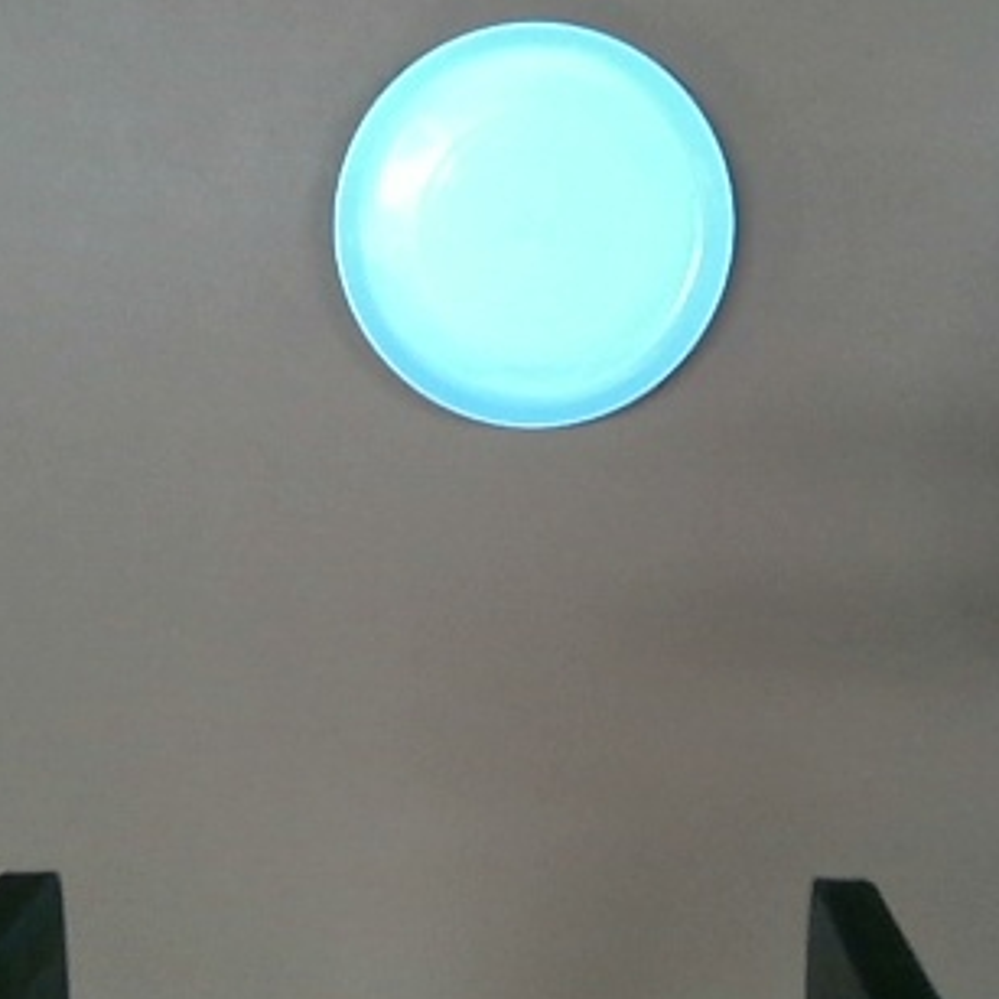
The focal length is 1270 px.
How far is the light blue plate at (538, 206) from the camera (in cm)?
58.6
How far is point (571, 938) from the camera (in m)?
0.67
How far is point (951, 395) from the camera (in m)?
0.61
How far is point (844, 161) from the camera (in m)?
0.59
